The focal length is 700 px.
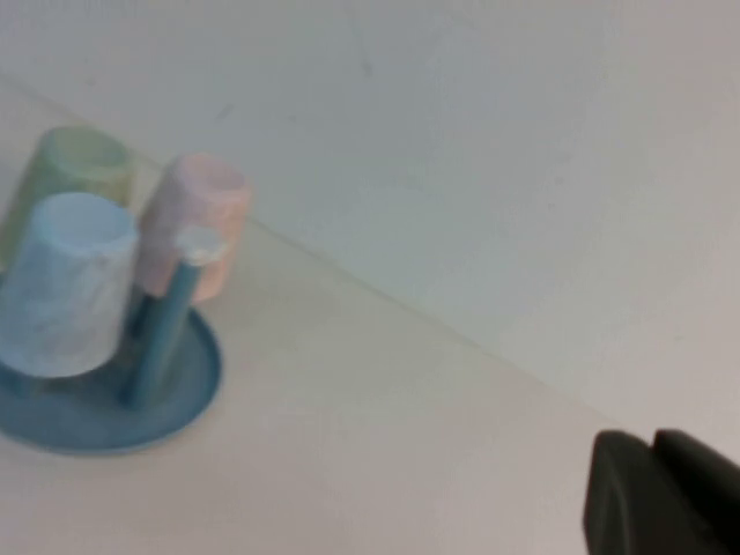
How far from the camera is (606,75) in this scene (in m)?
0.582

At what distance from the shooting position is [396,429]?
57.1cm

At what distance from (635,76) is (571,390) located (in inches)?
12.68

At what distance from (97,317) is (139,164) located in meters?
0.354

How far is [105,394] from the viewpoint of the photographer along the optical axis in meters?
0.471

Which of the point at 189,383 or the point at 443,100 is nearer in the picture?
the point at 189,383

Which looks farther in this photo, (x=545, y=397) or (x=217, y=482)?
(x=545, y=397)

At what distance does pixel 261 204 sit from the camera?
2.427 ft

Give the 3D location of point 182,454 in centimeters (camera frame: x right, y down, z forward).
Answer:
(-12.3, 10.8, 46.7)

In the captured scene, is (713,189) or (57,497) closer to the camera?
(57,497)

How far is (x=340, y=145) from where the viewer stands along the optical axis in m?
0.684

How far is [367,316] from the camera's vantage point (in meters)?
0.670

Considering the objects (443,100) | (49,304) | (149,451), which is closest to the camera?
(49,304)

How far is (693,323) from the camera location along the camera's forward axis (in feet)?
2.196

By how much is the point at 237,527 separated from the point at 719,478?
391 millimetres

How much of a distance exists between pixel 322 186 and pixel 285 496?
0.339 meters

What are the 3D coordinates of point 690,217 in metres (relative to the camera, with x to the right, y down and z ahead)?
(0.283, -0.065, 0.619)

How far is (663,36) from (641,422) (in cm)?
38.7

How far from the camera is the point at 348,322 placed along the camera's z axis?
651mm

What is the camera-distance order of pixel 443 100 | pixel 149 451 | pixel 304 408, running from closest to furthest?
pixel 149 451
pixel 304 408
pixel 443 100

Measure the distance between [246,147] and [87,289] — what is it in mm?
364

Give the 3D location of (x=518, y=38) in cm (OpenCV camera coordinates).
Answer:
(12.6, -21.2, 58.9)

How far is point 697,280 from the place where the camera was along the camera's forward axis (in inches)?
25.45
